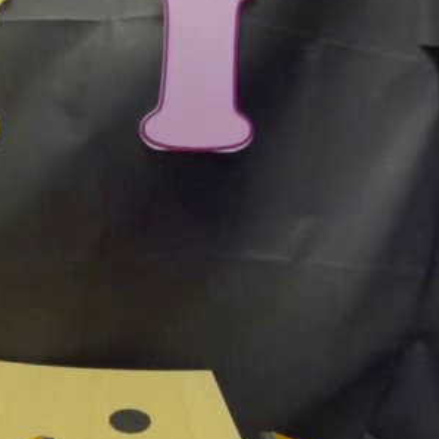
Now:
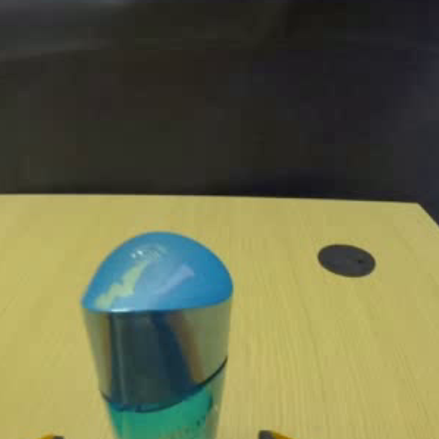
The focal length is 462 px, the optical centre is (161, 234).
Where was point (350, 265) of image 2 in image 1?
[131, 424]
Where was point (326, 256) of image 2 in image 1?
[116, 417]
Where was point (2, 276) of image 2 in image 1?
out of view
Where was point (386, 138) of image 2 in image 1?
[182, 325]
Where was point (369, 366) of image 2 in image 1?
out of view
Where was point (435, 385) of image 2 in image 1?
out of view
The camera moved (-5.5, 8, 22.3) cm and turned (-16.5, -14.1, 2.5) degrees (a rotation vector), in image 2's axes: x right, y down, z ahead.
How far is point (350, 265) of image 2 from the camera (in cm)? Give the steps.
Same point in image 1: (131, 424)
Lens distortion: too large to triangulate
Depth ≈ 40.7 cm
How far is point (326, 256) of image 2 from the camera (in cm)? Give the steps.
Same point in image 1: (116, 417)
Lens distortion: too large to triangulate
Depth ≈ 42.4 cm
